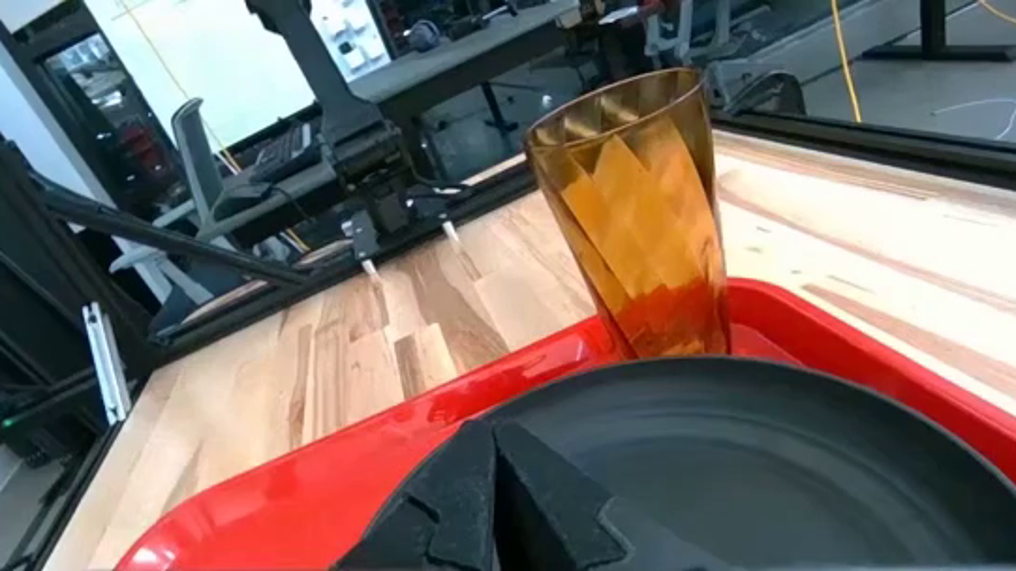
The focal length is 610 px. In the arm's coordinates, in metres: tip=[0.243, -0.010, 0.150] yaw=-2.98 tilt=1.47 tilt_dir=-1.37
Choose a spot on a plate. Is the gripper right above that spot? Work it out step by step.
Plate: at (802, 461)
Spot straight below the gripper: below the picture
Offset right in the picture ≈ 0.099 m
Offset up in the picture ≈ 0.126 m
Picture right, in the arm's axes = (cos(yaw), sin(yaw)) = (cos(-2.98), sin(-2.98)) = (-0.987, -0.161)
Picture up, in the arm's axes = (-sin(yaw), cos(yaw)) = (0.161, -0.987)
Move = offset right × picture right + offset up × picture up = 0.099 × (-0.987, -0.161) + 0.126 × (0.161, -0.987) = (-0.077, -0.140) m
Goal = tip + move = (0.243, -0.010) + (-0.077, -0.140) = (0.166, -0.150) m
Distance to move = √((-0.077)² + (-0.140)²) = 0.160 m
Lined up (within 0.02 m)? 0.160 ≥ 0.02, so no
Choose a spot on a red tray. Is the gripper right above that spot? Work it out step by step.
Red tray: at (372, 461)
Spot straight below the gripper: below the picture
Offset right in the picture ≈ -0.126 m
Offset up in the picture ≈ 0.241 m
Picture right, in the arm's axes = (cos(yaw), sin(yaw)) = (cos(-2.98), sin(-2.98)) = (-0.987, -0.161)
Picture up, in the arm's axes = (-sin(yaw), cos(yaw)) = (0.161, -0.987)
Move = offset right × picture right + offset up × picture up = -0.126 × (-0.987, -0.161) + 0.241 × (0.161, -0.987) = (0.163, -0.218) m
Goal = tip + move = (0.243, -0.010) + (0.163, -0.218) = (0.406, -0.228) m
Distance to move = √(0.163² + (-0.218)²) = 0.272 m
Lined up (within 0.02 m)? 0.272 ≥ 0.02, so no
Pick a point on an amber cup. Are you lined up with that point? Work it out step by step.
Amber cup: at (633, 216)
Spot straight below the gripper: below the picture
Offset right in the picture ≈ 0.072 m
Offset up in the picture ≈ 0.203 m
Picture right, in the arm's axes = (cos(yaw), sin(yaw)) = (cos(-2.98), sin(-2.98)) = (-0.987, -0.161)
Picture up, in the arm's axes = (-sin(yaw), cos(yaw)) = (0.161, -0.987)
Move = offset right × picture right + offset up × picture up = 0.072 × (-0.987, -0.161) + 0.203 × (0.161, -0.987) = (-0.038, -0.212) m
Goal = tip + move = (0.243, -0.010) + (-0.038, -0.212) = (0.205, -0.222) m
Distance to move = √((-0.038)² + (-0.212)²) = 0.215 m
Lined up (within 0.02 m)? 0.215 ≥ 0.02, so no
